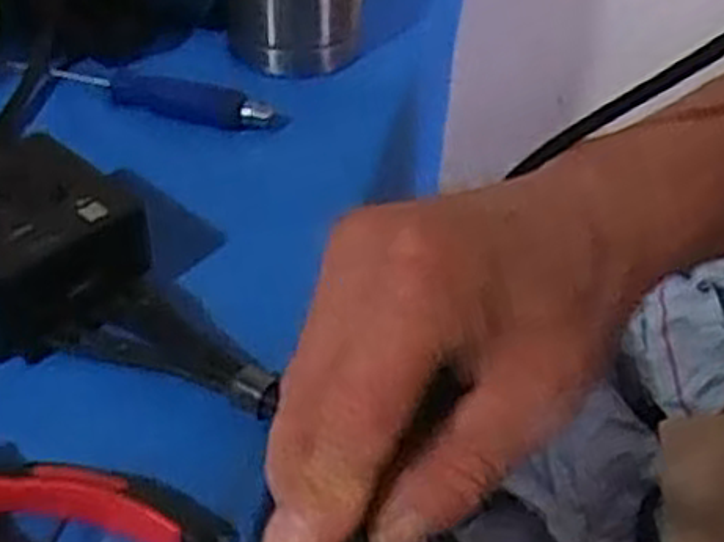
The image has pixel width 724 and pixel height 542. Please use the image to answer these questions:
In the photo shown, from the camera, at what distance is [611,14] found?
2.909 ft

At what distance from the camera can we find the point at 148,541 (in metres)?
0.365

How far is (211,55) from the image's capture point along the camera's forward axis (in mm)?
620

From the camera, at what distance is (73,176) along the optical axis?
0.457 m

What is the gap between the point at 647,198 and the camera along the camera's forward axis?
31.9 cm

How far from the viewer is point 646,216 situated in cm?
31.4

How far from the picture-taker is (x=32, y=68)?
1.913ft

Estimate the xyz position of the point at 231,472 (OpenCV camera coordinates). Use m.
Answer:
(-0.046, 0.071, 0.388)

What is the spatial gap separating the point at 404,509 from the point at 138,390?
0.537 feet

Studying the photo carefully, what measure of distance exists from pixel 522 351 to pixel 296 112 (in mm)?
332

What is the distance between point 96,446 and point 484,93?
58.9cm

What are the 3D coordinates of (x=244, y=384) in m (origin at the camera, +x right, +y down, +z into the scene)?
(-0.045, 0.042, 0.412)

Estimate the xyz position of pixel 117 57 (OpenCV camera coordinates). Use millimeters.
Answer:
(-140, -122, 610)

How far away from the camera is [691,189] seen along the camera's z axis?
0.324 metres

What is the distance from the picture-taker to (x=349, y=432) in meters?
0.266
